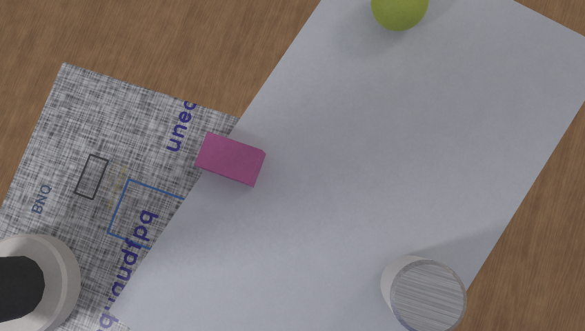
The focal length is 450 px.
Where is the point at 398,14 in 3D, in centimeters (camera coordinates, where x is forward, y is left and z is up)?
(51.0, -12.0, 17.1)

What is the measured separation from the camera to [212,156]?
1.750 feet

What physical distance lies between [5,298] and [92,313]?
0.108m

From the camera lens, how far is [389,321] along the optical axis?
1.660 feet

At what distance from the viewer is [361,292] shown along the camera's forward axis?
515 mm

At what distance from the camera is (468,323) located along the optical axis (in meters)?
1.248

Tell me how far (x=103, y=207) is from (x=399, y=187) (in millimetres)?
370

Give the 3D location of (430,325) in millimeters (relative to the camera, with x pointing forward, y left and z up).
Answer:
(386, -119, -138)

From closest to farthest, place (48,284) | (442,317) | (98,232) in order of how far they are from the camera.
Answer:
1. (442,317)
2. (48,284)
3. (98,232)

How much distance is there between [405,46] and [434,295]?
0.309 metres

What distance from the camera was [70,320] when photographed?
550 millimetres

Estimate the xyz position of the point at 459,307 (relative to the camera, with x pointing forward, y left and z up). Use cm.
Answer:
(38.6, -14.3, -12.2)

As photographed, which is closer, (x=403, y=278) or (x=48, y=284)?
(x=403, y=278)

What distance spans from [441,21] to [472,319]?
38.34 inches

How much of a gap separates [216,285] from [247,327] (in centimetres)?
6.1

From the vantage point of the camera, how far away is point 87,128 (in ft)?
1.932

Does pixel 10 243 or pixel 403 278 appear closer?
pixel 403 278

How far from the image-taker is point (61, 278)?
20.61 inches

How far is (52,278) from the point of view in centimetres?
52.5

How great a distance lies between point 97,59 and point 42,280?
1.170 meters

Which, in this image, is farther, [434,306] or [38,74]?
[38,74]

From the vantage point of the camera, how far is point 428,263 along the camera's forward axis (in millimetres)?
395

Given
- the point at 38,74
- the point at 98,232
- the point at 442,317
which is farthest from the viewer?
the point at 38,74
